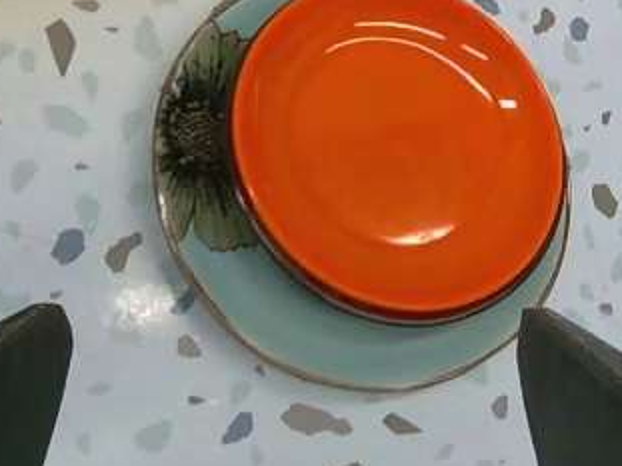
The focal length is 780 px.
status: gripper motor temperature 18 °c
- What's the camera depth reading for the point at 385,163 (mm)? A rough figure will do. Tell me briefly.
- Maybe 341 mm.
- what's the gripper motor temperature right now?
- it's 18 °c
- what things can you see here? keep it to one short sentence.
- an orange dish, a blue-green plate with a flower on it, a speckled surface and two dark gripper fingers.
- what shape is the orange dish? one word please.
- round
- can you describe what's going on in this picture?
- a glossy orange dish is sitting on top of a pale blue-green plate with a dark flower design. they're on a white speckled surface with grey, brown and greenish chips in it. two dark gripper fingers poke in from the left and right edges.
